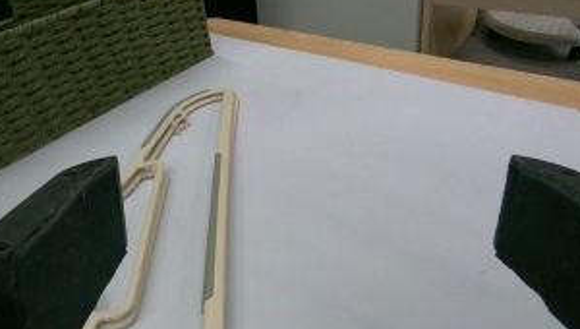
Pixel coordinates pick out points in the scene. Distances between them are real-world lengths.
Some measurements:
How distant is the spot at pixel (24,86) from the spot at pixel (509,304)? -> 442mm or so.
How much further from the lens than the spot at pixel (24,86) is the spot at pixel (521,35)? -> My estimate is 1287mm.
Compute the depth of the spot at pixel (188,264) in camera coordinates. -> It's 292mm away.
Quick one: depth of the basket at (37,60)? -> The basket at (37,60) sits about 400mm away.
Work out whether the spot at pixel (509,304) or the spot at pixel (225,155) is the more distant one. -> The spot at pixel (225,155) is farther.
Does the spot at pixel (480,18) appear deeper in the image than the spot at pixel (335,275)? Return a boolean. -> True
